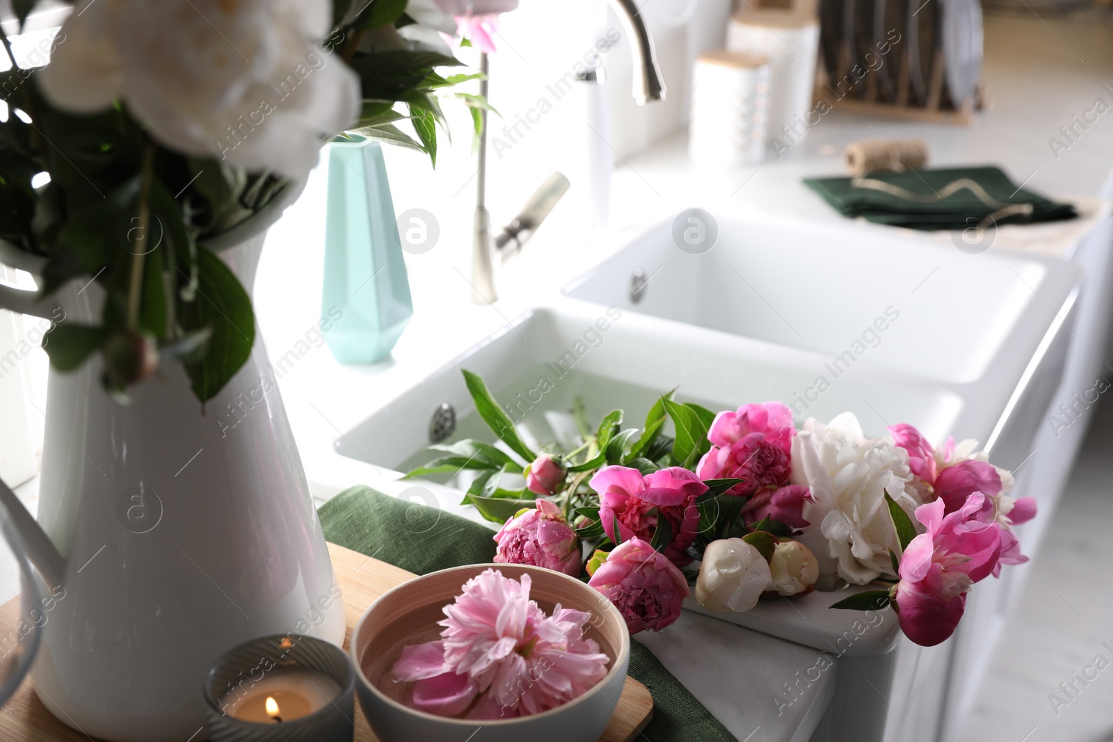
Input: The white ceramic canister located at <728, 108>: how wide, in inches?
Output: Around 3.4 inches.
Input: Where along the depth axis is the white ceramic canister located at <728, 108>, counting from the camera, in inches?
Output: Around 68.4 inches.
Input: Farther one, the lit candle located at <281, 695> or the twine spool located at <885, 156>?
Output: The twine spool.
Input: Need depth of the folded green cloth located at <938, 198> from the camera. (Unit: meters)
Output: Around 1.633 meters.
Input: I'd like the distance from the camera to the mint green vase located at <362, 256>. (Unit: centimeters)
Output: Around 123.8 centimeters.
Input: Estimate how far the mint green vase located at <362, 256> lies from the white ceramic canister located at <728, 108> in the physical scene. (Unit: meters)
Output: Around 0.644 meters.
